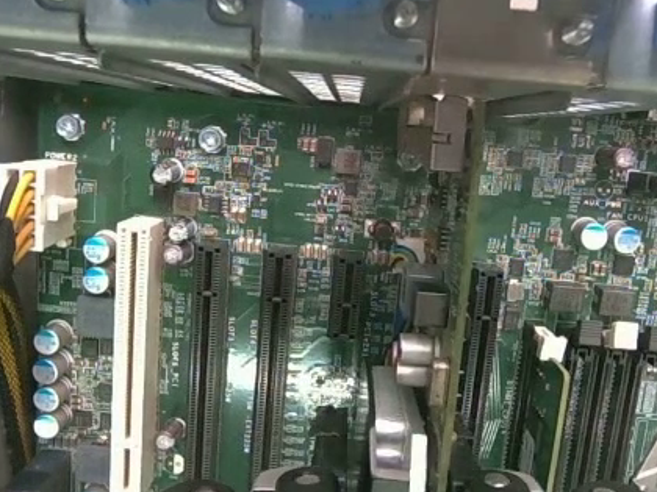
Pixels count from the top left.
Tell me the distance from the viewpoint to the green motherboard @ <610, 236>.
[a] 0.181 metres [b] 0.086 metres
[a] 0.181 metres
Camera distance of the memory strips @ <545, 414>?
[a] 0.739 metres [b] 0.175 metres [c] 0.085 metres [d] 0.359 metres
[b] 0.175 metres
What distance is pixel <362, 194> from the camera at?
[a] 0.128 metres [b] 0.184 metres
[b] 0.184 metres
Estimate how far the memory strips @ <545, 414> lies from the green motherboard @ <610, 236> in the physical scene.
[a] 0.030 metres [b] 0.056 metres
[b] 0.056 metres
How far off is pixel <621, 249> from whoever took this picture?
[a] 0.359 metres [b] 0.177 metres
[b] 0.177 metres
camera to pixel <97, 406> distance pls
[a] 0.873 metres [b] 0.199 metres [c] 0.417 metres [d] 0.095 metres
[b] 0.199 metres
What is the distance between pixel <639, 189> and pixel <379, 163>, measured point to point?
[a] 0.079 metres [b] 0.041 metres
[a] 0.079 metres
